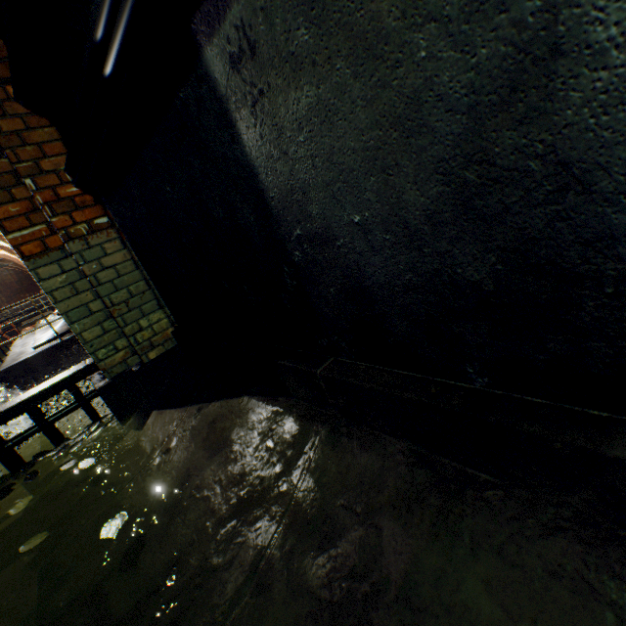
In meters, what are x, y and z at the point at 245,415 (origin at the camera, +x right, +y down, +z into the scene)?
(-0.37, 0.57, 1.73)

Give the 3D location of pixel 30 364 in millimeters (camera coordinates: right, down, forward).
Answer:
(-7269, 1323, 8062)

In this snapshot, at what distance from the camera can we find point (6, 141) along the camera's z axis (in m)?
2.11

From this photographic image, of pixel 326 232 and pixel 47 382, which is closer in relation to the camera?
pixel 326 232

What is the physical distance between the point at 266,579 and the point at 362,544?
406 millimetres

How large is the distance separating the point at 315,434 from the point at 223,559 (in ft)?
2.01

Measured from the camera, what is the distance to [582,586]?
67 cm

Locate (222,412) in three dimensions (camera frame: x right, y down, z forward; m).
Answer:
(-0.55, 0.60, 1.90)

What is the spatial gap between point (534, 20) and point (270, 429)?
158 centimetres

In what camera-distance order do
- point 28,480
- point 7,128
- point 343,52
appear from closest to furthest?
point 343,52 → point 7,128 → point 28,480

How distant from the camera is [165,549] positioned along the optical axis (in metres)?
1.45

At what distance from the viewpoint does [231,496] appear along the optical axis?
4.80 feet

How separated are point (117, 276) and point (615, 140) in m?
2.92

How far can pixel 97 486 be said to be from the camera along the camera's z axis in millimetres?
2125

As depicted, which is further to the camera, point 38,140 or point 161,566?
point 38,140

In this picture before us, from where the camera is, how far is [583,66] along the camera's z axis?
18.5 inches

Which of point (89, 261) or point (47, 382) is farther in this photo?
point (47, 382)

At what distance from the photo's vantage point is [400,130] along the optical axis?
697 millimetres

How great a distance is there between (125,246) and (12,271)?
35289 millimetres

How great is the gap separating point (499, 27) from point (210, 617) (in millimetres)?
1800

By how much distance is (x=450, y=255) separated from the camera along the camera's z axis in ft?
2.52

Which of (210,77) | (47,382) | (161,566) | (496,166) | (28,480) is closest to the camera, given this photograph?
(496,166)

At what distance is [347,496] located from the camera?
1108 mm
